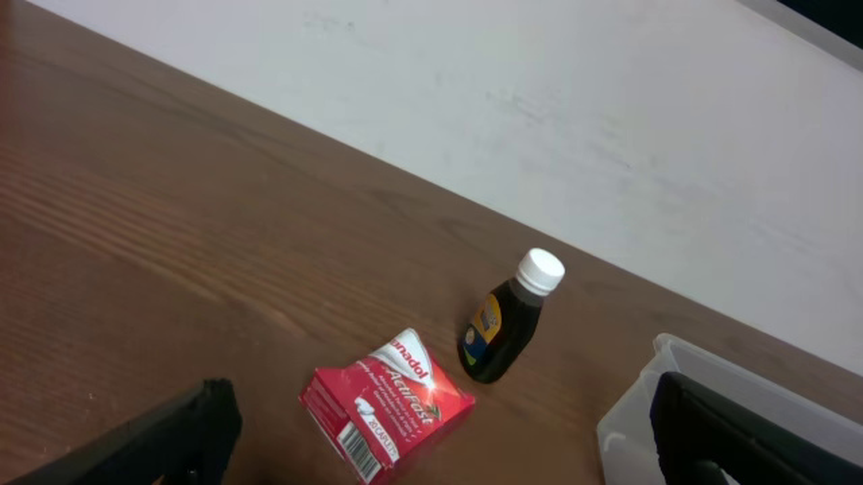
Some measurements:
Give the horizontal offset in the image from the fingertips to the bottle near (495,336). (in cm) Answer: My estimate is 4.5 cm to the right.
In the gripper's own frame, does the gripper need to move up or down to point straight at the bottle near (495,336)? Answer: Go down.
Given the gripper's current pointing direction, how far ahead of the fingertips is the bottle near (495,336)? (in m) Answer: That'd be 0.192 m.
